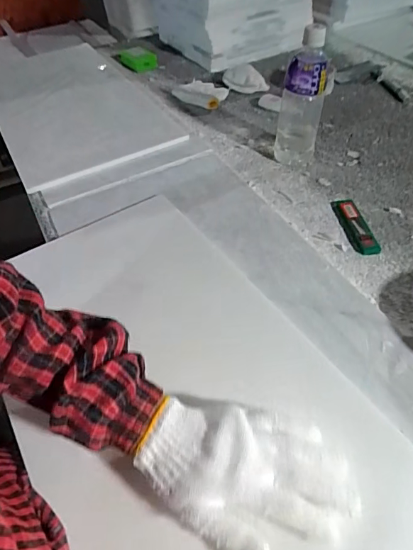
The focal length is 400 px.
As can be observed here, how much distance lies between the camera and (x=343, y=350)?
44.2 cm

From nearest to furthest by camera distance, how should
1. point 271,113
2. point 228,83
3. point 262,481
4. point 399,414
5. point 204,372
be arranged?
1. point 262,481
2. point 399,414
3. point 204,372
4. point 271,113
5. point 228,83

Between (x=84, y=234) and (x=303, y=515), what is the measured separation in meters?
0.450

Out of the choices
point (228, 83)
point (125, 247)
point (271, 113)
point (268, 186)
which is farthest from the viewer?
point (228, 83)

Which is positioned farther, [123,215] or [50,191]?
[50,191]

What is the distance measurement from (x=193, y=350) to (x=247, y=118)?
0.505 m

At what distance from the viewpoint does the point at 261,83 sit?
85.0cm

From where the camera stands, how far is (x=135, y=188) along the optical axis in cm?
66.9

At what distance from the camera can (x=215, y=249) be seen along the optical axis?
1.812ft

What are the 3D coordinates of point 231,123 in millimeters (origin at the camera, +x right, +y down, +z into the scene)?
(48, -291, 778)

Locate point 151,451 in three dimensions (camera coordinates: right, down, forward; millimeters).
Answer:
(-43, 139, 318)

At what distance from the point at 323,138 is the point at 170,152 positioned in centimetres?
28.0

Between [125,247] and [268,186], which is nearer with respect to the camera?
[125,247]

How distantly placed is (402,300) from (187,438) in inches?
12.71

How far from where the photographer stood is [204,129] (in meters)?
0.769

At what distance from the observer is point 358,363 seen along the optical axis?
0.433 m

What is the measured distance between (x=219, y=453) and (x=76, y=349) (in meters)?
0.141

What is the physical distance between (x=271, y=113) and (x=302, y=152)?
0.168 m

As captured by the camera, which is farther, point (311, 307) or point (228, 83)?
point (228, 83)

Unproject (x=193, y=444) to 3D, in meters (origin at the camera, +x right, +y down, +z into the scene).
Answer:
(-0.010, 0.134, 0.320)

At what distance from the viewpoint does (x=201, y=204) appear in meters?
0.623

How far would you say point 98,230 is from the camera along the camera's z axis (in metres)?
0.596

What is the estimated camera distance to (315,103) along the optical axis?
0.631 metres
